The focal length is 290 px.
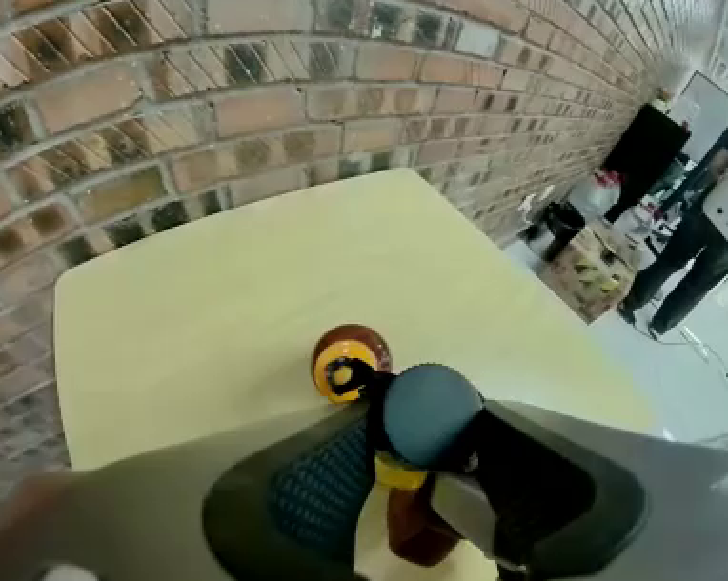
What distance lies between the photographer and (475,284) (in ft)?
1.251

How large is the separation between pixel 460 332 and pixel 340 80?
1.213ft

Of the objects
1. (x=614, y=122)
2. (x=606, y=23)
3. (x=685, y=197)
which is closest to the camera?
(x=606, y=23)

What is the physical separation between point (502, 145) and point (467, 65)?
0.341 meters

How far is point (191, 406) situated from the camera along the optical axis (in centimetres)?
25.7

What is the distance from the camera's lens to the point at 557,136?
0.825 metres

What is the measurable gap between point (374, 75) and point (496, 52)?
10.93 inches

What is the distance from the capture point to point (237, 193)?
0.397 m

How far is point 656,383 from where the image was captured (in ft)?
3.534

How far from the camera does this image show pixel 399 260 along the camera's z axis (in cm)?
39.2

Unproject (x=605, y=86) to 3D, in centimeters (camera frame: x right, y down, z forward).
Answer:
(91.0, -80.2, 70.8)

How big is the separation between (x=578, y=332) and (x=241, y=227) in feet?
1.669

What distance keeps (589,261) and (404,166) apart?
1182 mm

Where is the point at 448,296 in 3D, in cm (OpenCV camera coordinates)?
(11.0, 0.8, 36.5)

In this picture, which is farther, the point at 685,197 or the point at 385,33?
the point at 685,197

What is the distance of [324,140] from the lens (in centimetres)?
40.6

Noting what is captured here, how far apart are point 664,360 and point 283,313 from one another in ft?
6.928

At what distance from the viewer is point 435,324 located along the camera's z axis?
33.8 cm

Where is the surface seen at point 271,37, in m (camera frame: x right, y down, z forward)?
(-0.116, -0.274, 0.251)

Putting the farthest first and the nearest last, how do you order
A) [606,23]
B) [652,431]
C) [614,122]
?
[614,122], [606,23], [652,431]

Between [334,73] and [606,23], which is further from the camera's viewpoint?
[606,23]

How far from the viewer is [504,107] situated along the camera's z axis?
55.1 centimetres
